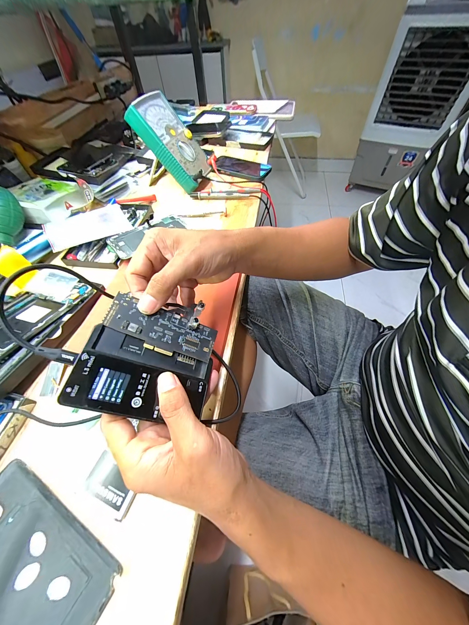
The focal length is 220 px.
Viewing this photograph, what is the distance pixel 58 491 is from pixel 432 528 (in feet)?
1.401

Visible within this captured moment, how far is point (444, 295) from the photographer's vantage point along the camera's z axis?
205mm

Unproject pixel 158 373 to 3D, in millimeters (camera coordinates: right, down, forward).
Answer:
(-65, 52, 187)

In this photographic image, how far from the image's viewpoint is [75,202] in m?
0.473

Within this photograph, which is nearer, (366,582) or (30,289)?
(366,582)

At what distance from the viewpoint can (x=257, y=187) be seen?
49.9cm

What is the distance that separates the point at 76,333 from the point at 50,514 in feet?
0.601

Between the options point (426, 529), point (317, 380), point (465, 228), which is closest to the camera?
point (465, 228)

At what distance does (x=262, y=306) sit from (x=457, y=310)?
0.820ft

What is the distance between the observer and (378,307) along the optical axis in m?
1.207

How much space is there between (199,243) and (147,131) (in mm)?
380

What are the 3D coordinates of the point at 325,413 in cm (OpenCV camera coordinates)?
(16.4, 18.2, 39.5)

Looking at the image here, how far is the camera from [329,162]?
213.2 centimetres

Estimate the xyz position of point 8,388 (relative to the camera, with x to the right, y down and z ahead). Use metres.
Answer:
(-0.247, 0.083, 0.240)

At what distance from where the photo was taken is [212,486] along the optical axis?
147 mm

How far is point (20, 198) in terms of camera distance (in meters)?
0.431

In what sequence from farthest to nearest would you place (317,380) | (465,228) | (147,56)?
(147,56) > (317,380) > (465,228)

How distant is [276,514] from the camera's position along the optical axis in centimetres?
16.5

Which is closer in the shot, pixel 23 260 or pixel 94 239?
pixel 23 260

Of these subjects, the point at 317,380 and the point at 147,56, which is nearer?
the point at 317,380

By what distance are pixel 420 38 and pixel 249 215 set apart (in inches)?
69.03

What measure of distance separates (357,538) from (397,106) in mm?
2140

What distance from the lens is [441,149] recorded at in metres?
0.222
